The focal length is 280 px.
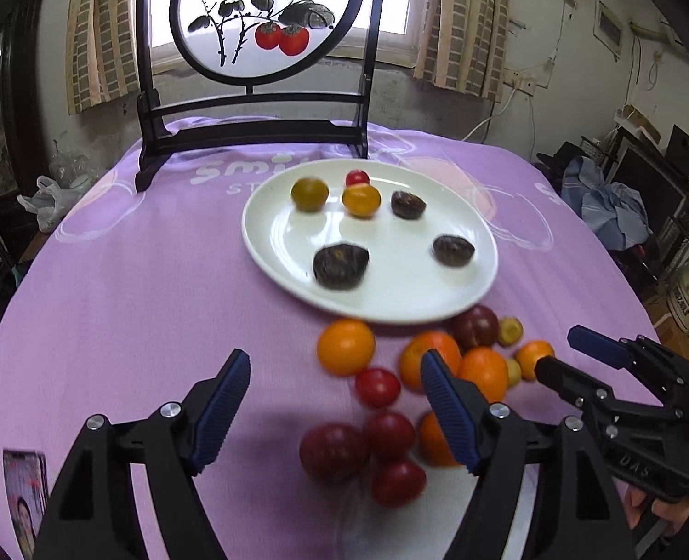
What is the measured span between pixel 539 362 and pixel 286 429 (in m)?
0.163

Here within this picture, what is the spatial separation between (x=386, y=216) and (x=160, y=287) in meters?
0.251

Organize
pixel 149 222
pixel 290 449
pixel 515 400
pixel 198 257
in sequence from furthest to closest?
pixel 149 222 > pixel 198 257 > pixel 515 400 > pixel 290 449

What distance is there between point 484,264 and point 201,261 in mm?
273

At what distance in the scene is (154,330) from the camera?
190 millimetres

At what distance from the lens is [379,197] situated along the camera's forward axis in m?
0.298

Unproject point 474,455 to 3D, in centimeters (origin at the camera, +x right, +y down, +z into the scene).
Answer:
(3.6, 4.8, 6.1)

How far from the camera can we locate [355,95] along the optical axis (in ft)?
1.147

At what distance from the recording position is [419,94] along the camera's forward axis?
88.1cm

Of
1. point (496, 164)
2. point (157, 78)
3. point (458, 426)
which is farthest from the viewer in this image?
point (157, 78)

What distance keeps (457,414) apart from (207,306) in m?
0.203

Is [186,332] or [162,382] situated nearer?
[162,382]

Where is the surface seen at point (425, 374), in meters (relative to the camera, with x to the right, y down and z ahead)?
(0.034, 0.039, 0.110)

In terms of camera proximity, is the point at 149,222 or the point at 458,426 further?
the point at 149,222

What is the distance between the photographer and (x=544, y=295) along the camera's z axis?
0.870ft

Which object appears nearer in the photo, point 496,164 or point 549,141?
point 496,164

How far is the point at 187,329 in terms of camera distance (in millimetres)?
197

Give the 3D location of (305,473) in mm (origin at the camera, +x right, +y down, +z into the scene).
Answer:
(-23, 119, 143)

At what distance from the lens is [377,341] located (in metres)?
0.212

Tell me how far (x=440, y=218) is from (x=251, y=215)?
0.719 ft

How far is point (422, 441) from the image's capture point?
147mm

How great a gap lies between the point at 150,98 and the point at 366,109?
13.41 inches

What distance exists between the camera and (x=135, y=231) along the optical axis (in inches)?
10.23
